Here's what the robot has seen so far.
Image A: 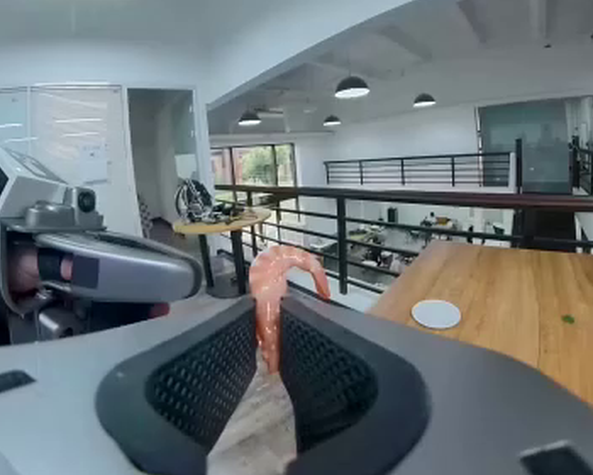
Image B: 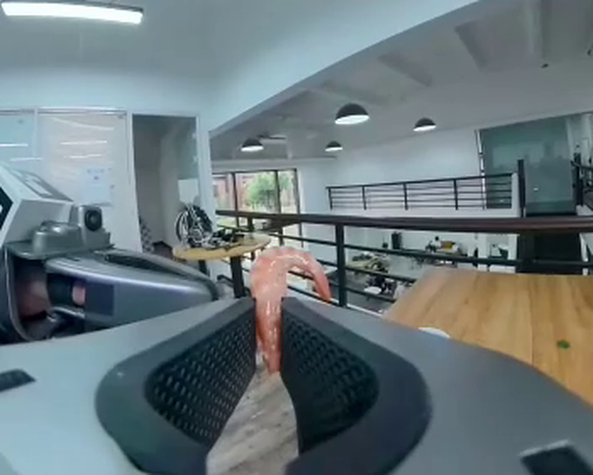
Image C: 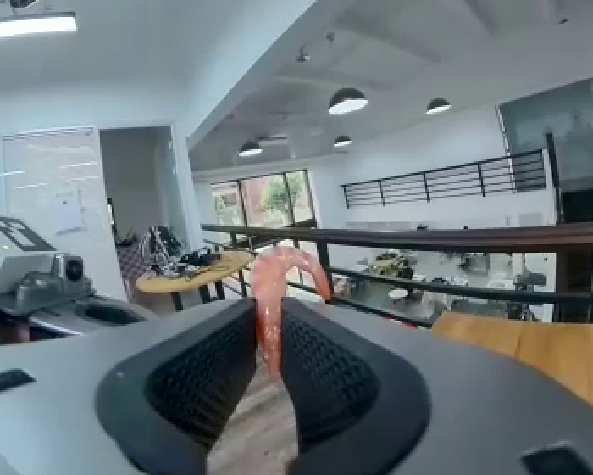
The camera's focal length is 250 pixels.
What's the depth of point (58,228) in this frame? 1.83 meters.
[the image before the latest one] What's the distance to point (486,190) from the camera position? 4.85 meters.
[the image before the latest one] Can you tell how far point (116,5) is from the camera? 1.07 meters.
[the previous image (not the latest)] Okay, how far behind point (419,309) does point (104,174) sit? 1.12 meters.
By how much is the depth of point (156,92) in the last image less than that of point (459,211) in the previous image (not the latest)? 3.11 meters.
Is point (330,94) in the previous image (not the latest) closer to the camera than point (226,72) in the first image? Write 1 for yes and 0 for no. 0
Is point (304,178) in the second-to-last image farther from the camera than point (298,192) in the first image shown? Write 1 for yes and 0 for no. 1
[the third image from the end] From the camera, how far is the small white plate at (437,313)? 0.80 meters.
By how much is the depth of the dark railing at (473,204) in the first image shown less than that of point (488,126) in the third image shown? 2.90 meters.
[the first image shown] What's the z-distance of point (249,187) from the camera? 2.58 meters.
